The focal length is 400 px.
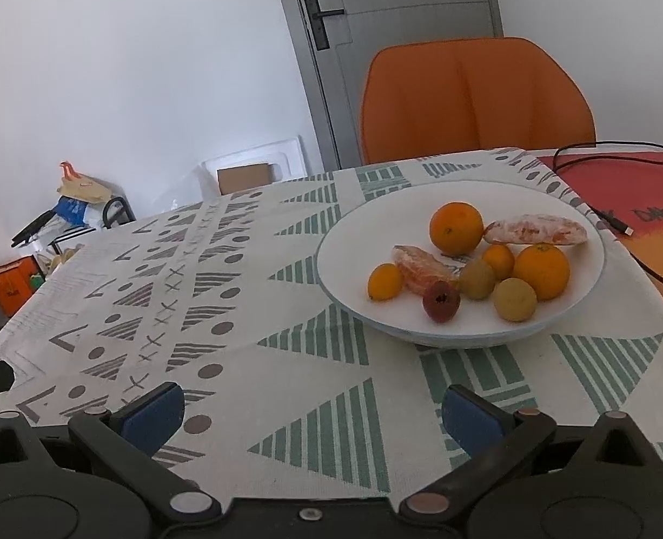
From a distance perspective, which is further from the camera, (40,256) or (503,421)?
(40,256)

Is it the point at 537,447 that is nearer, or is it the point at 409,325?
the point at 537,447

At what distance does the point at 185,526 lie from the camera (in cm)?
4.7

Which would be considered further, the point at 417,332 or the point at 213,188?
the point at 213,188

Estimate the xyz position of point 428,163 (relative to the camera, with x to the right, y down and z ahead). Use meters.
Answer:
(0.127, -0.139, 0.508)

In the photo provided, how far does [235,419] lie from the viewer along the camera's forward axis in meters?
0.222

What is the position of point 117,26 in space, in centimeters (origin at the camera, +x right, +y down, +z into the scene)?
(-94.4, -111.6, 139.4)

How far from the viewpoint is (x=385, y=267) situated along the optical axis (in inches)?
10.99

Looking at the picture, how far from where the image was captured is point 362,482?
0.570 feet

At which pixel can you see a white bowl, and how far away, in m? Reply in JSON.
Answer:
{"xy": [342, 251], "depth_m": 0.303}

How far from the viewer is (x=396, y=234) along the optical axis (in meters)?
0.334

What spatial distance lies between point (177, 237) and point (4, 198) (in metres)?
2.216

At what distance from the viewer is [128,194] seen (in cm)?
182.6

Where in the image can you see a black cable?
(621,153)

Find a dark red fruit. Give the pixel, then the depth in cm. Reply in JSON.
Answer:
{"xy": [441, 300], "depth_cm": 24.5}

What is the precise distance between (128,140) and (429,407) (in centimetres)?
192.3

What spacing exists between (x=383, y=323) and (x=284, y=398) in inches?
2.97

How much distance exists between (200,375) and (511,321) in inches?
8.21

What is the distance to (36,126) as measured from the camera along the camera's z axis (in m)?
1.602

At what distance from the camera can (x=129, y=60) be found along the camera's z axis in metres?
1.485
